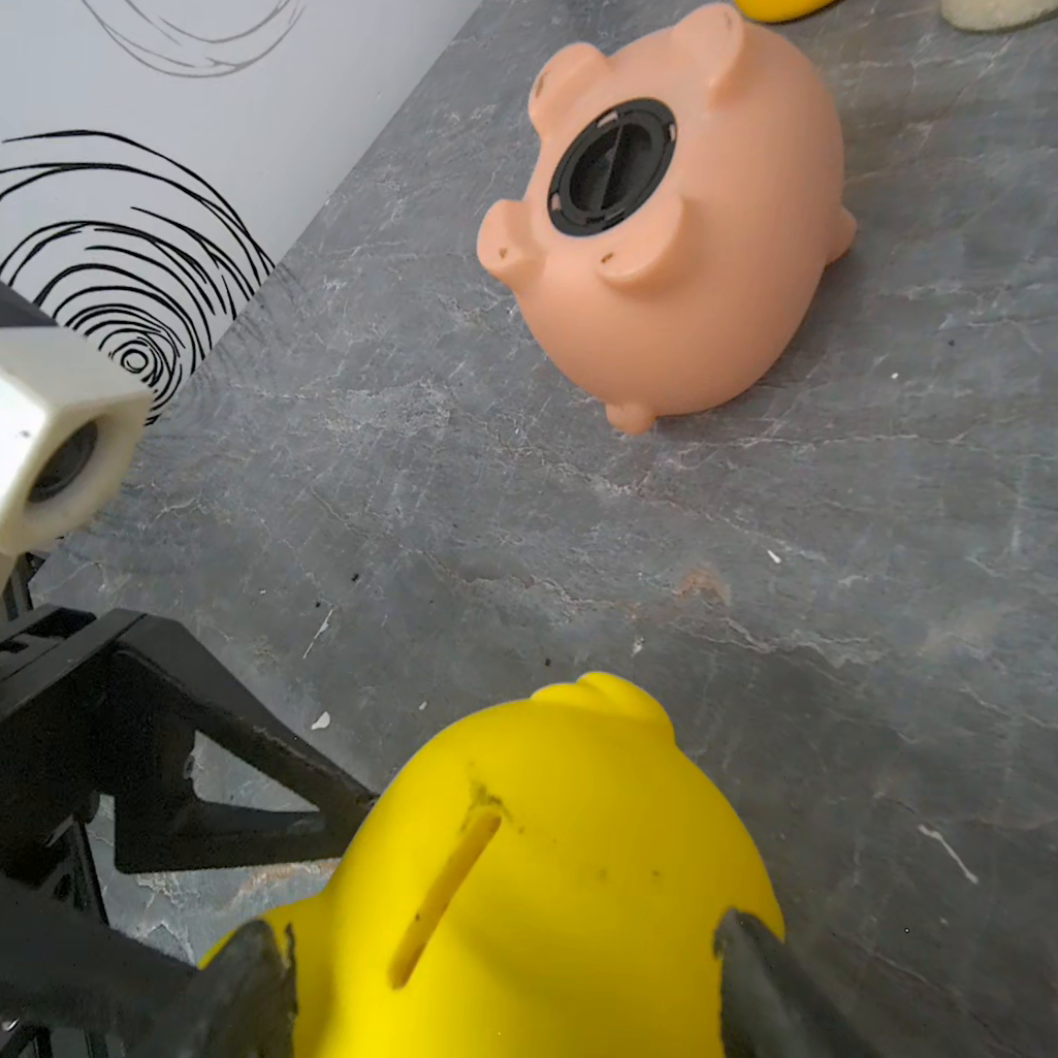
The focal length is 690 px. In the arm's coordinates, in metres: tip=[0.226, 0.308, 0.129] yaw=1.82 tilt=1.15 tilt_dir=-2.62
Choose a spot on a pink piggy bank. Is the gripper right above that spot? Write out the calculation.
Pink piggy bank: at (687, 215)
Spot straight below the gripper: (589, 973)
Error right in the image ≈ 0.044 m
Error up in the image ≈ 0.162 m
Image right, in the arm's axes = (cos(yaw), sin(yaw)) = (cos(1.82), sin(1.82)) = (-0.247, 0.969)
Image up, in the arm's axes = (-sin(yaw), cos(yaw)) = (-0.969, -0.247)
Move = error right × image right + error up × image up = 0.044 × (-0.247, 0.969) + 0.162 × (-0.969, -0.247) = (-0.168, 0.003) m
Goal = tip + move = (0.226, 0.308) + (-0.168, 0.003) = (0.058, 0.311) m
Distance to move = √((-0.168)² + 0.003²) = 0.168 m
Lined up (within 0.02 m)? 0.168 ≥ 0.02, so no
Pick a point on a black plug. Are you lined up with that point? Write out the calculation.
Black plug: at (610, 165)
Spot straight below the gripper: (589, 973)
Error right in the image ≈ 0.027 m
Error up in the image ≈ 0.202 m
Image right, in the arm's axes = (cos(yaw), sin(yaw)) = (cos(1.82), sin(1.82)) = (-0.247, 0.969)
Image up, in the arm's axes = (-sin(yaw), cos(yaw)) = (-0.969, -0.247)
Move = error right × image right + error up × image up = 0.027 × (-0.247, 0.969) + 0.202 × (-0.969, -0.247) = (-0.202, -0.024) m
Goal = tip + move = (0.226, 0.308) + (-0.202, -0.024) = (0.024, 0.284) m
Distance to move = √((-0.202)² + (-0.024)²) = 0.203 m
Lined up (within 0.02 m)? 0.203 ≥ 0.02, so no
